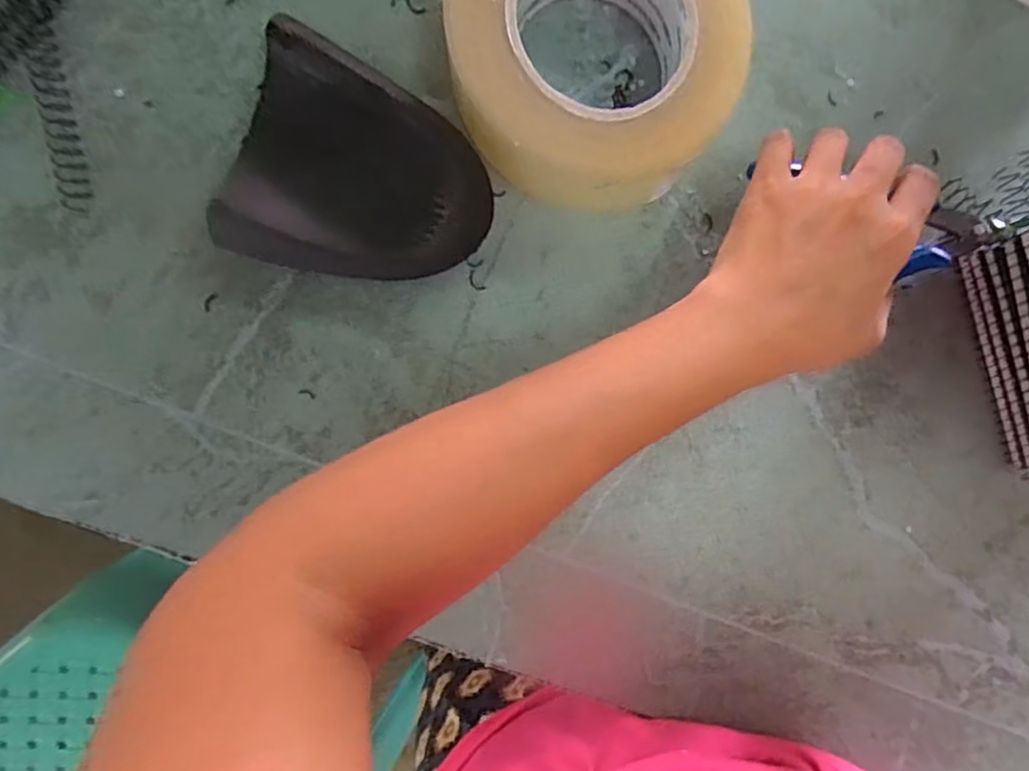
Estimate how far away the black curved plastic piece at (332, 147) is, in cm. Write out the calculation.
Edges: (243, 139), (493, 222)
Actual size: about 12.1 cm
Size in the image = sqrt((493 - 243)^2 + (222 - 139)^2) = 263 px
Focal length: about 670 px
Distance = focal length * actual size / size in the image = 670 * 12.1 / 263 = 30.8 cm
